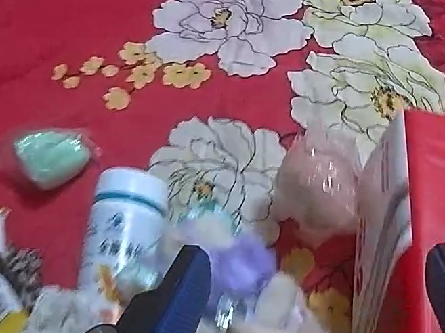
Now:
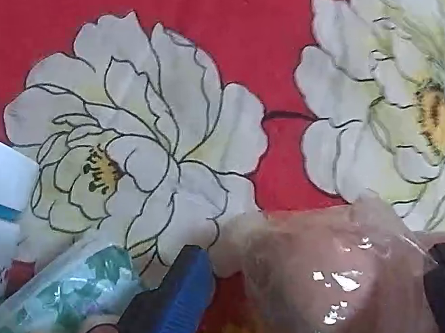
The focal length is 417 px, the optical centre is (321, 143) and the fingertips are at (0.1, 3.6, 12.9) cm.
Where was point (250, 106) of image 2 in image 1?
[270, 137]
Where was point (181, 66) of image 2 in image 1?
[229, 131]
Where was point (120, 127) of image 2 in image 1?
[206, 168]
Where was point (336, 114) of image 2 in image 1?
[321, 124]
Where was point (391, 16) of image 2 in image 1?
[341, 64]
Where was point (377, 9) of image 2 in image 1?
[331, 64]
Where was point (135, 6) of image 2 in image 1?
[194, 113]
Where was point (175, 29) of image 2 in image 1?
[219, 116]
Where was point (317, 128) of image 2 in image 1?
[312, 135]
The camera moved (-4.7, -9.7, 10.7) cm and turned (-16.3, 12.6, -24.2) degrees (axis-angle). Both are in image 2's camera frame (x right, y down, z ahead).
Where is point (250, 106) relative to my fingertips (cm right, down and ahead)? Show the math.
Match in image 1: (270, 137)
Lens distortion: small
Corrected for the turn = (270, 137) rotated by (16.3, -12.6, 24.2) degrees = (204, -30)
Parallax in y = -30 - 106 = -136 px
Pixels from centre = -30 - 143 = -173 px
Depth = (focal length * move down - pixels from centre * move ahead) / parallax = (417 * (-9.7) - (-173) * 10.7) / (-136) = (-4044.9 - (-1851.1)) / (-136) = -2193.8 / (-136) = 16.1 cm
Right of the camera = (x - centre x) * depth / focal length = (250 - 321) * 16.1 / 417 = -2.7 cm
Down from the camera = (y - centre y) * depth / focal length = (106 - 143) * 16.1 / 417 = -1.4 cm
From the fingertips = (right, down, depth) - fingertips = (-2.7, -1.4, 16.1) - (0.1, 3.6, 12.9) = (-2.8, -5.0, 3.2) cm
Is that point where the fingertips would close? no
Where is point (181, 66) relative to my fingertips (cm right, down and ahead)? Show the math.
Match in image 1: (229, 131)
Lens distortion: small
Corrected for the turn = (229, 131) rotated by (16.3, -12.6, 24.2) degrees = (161, -59)
Parallax in y = -59 - 66 = -125 px
Pixels from centre = -59 - 143 = -202 px
Depth = (focal length * move down - pixels from centre * move ahead) / parallax = (417 * (-9.7) - (-202) * 10.7) / (-125) = (-4044.9 - (-2161.4)) / (-125) = -1883.5 / (-125) = 15.1 cm
Right of the camera ≈ -5.3 cm
Down from the camera ≈ -2.9 cm
From the fingertips = (right, down, depth) - fingertips = (-5.3, -2.9, 15.1) - (0.1, 3.6, 12.9) = (-5.4, -6.5, 2.2) cm
Is that point where the fingertips would close? no
